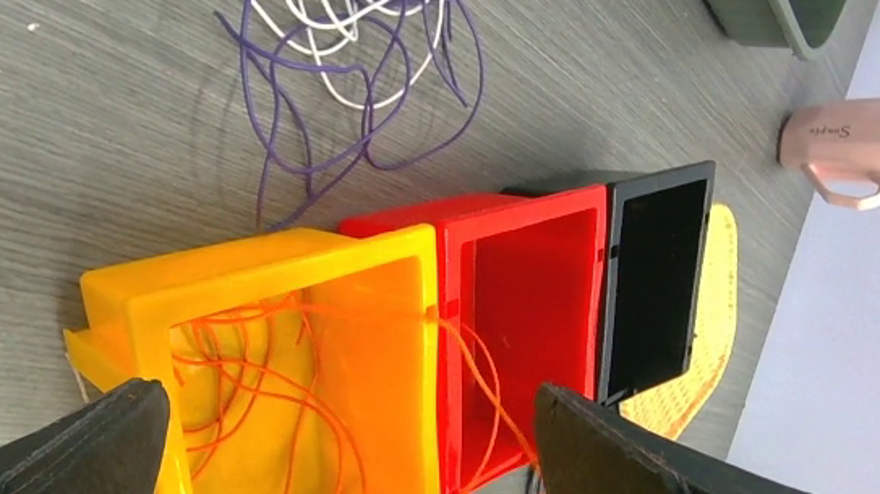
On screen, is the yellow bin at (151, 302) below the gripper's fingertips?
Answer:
No.
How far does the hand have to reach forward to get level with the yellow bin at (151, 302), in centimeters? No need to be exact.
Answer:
The yellow bin at (151, 302) is 3 centimeters ahead.
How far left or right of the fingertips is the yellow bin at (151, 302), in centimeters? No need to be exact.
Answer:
For the yellow bin at (151, 302): 5 centimeters left.
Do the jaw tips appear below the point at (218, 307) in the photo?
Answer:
Yes.
